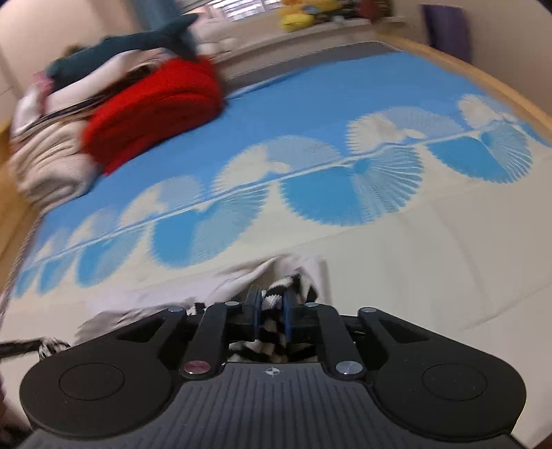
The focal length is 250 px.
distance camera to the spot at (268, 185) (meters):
0.486
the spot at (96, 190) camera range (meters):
0.835
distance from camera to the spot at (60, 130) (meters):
0.753
